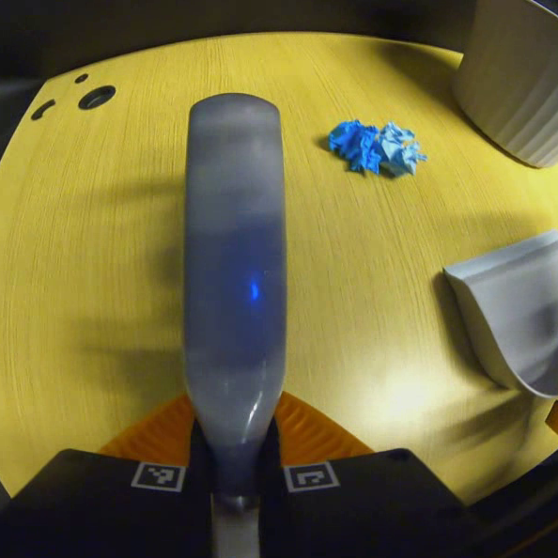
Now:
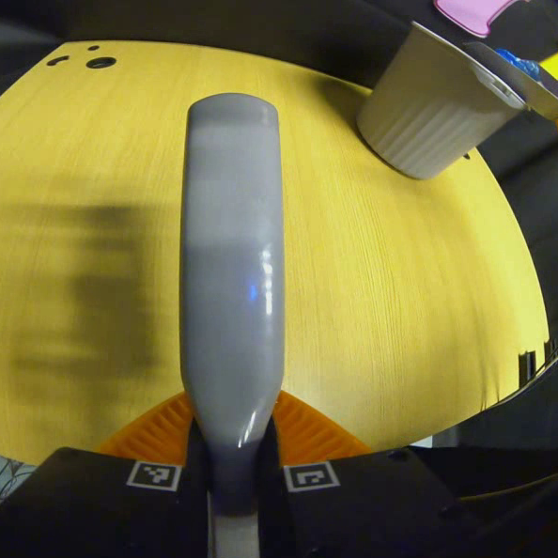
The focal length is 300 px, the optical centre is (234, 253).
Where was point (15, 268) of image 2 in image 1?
hidden
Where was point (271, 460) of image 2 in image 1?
on the gripper
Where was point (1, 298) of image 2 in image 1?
hidden
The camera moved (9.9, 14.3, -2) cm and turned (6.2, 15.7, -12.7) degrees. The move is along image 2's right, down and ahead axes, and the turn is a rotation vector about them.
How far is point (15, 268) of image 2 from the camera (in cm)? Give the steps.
Same point in image 1: hidden, so can't triangulate
Estimated depth ~ 21.6 cm
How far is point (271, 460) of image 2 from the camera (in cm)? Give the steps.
Same point in image 1: it moves with the camera, so can't triangulate
Estimated depth ~ 7.9 cm
